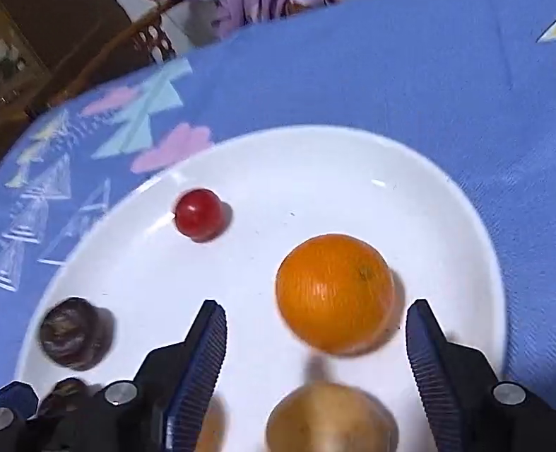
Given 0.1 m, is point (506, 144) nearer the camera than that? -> No
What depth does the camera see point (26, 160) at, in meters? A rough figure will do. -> 0.50 m.
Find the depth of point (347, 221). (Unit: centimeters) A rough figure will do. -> Point (347, 221) sits about 22 cm away.
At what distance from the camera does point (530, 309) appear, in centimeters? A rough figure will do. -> Looks like 16 cm.
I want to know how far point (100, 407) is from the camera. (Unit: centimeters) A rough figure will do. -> That's 8 cm.
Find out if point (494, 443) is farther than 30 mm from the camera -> Yes
